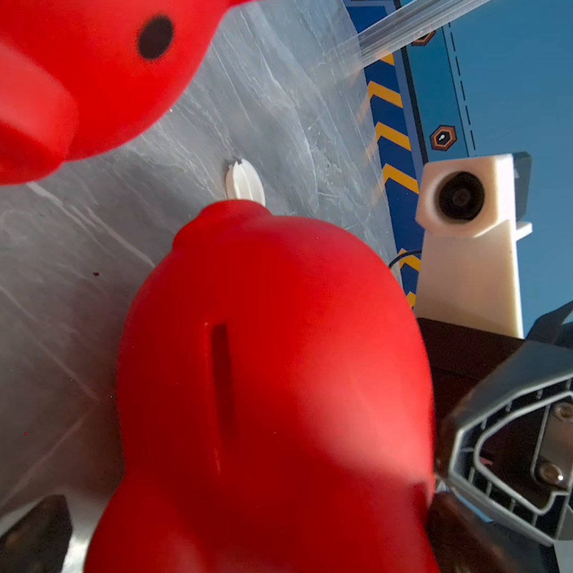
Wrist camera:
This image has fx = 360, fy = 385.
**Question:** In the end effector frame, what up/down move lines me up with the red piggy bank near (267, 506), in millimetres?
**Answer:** up 11

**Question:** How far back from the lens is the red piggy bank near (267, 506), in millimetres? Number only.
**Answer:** 85

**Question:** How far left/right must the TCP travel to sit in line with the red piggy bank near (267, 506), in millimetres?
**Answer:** right 4

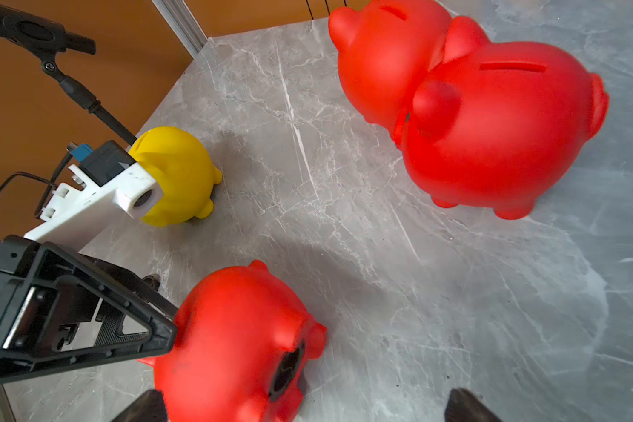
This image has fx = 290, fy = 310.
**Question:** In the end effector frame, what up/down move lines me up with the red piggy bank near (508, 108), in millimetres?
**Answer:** up 78

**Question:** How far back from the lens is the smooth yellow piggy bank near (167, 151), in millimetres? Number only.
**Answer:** 325

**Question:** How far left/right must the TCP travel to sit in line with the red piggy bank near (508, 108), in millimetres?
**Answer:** right 115

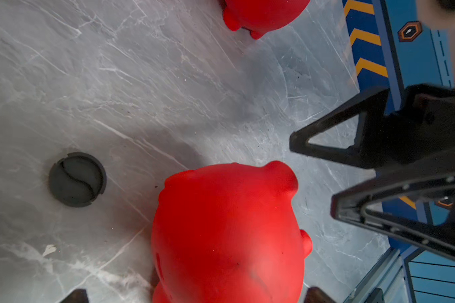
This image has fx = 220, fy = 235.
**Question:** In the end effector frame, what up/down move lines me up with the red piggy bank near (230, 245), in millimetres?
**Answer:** up 2

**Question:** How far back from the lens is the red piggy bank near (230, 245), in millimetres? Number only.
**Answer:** 119

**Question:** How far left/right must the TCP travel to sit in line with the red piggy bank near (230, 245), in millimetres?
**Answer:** right 17

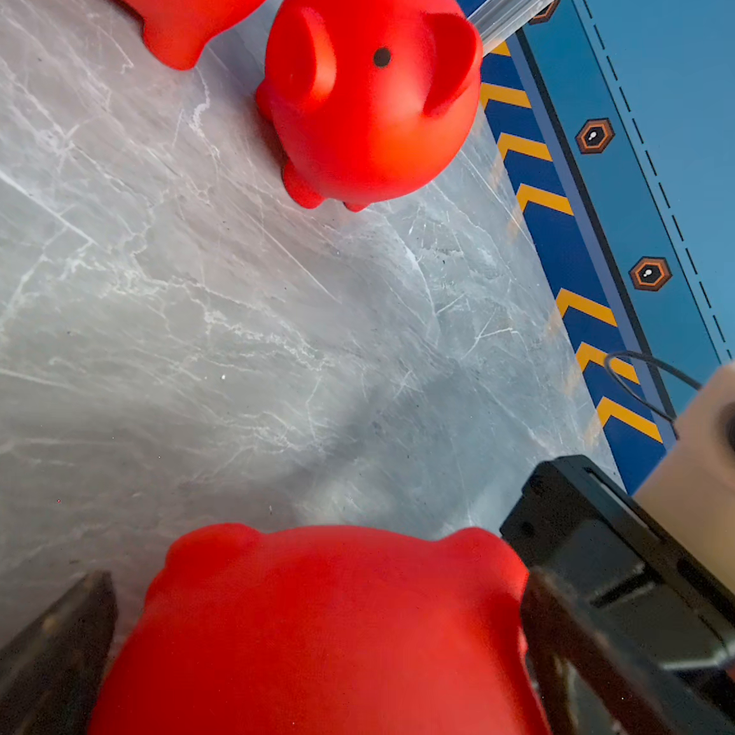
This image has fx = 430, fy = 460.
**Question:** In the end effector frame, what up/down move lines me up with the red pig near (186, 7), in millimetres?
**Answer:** up 126

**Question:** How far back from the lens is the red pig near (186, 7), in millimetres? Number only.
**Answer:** 171

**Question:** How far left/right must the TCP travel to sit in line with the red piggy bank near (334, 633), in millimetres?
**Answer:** right 2

